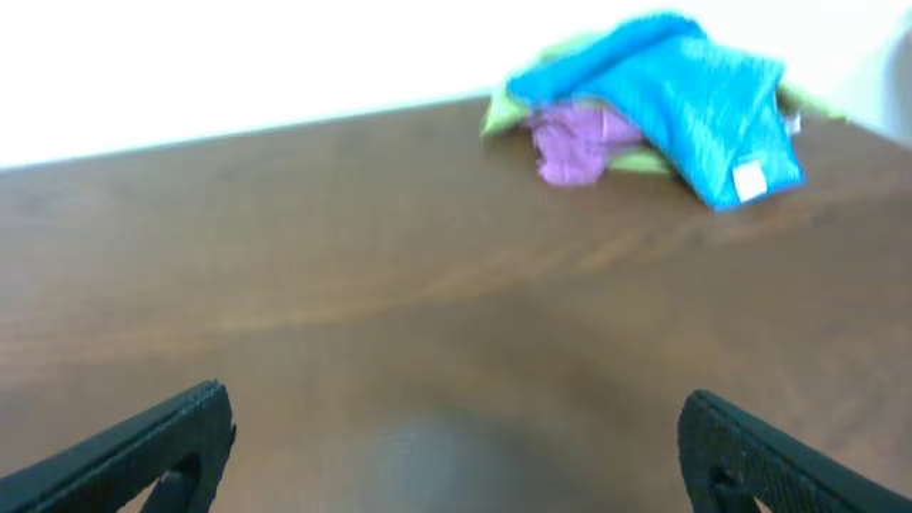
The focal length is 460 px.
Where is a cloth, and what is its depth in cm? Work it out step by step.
Location: (580, 133)
Endpoints: (540, 153), (635, 128)
Size in the image = √((635 - 540)² + (153 - 128)²) = 98 px
Physical size ≈ 8.8 cm
Depth = focal length × physical size / size in the image = 460 × 8.8 / 98 = 41.3 cm
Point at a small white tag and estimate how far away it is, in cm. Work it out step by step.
Location: (748, 177)
Endpoints: (743, 163), (755, 197)
Size in the image = √((755 - 743)² + (197 - 163)²) = 36 px
Physical size ≈ 3.0 cm
Depth = focal length × physical size / size in the image = 460 × 3.0 / 36 = 38.3 cm
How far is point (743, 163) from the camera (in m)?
0.39
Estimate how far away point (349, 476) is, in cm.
24.3
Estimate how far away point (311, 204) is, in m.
0.44
